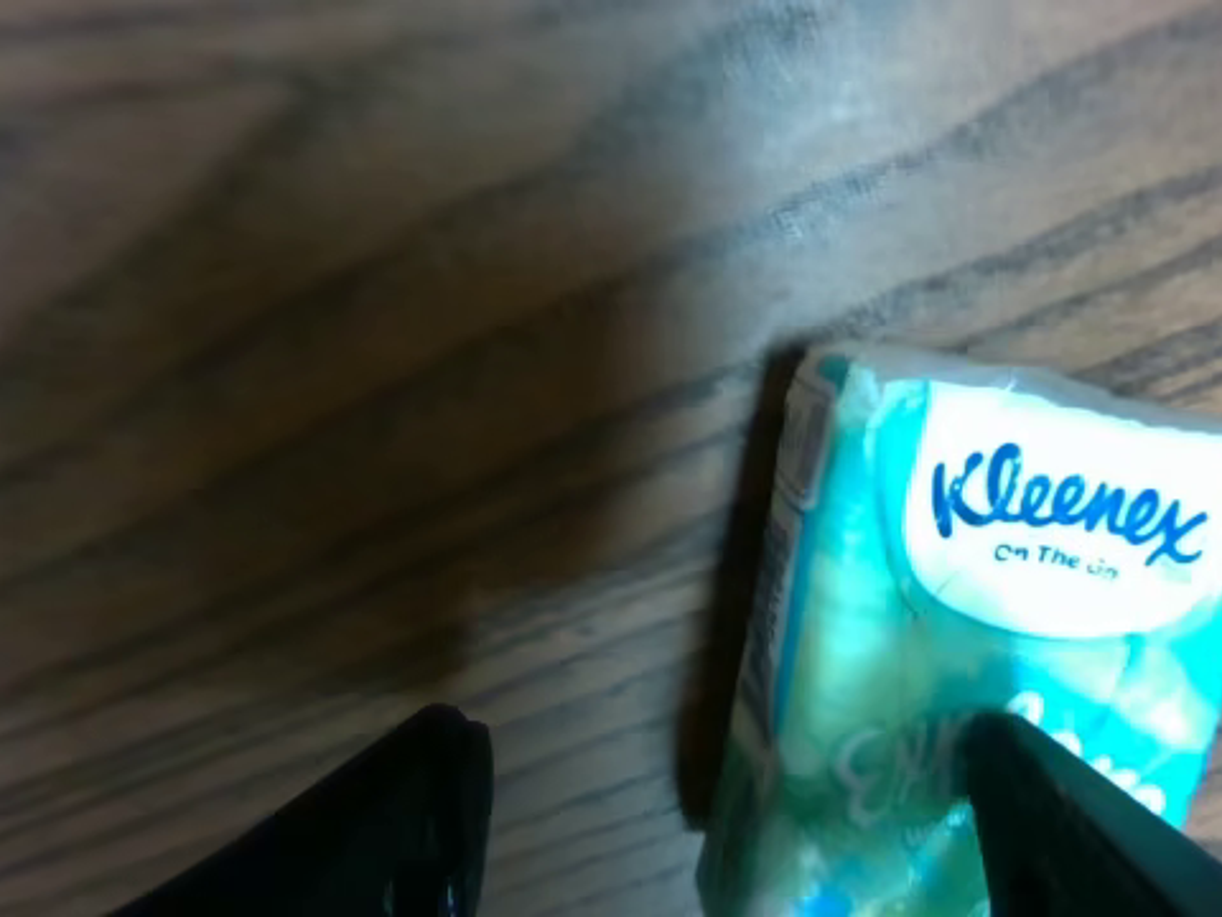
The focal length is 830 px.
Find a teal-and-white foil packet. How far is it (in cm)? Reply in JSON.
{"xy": [1024, 523], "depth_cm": 8.5}
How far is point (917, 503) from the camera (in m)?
0.083
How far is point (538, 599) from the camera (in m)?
0.106
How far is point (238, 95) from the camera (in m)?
0.087
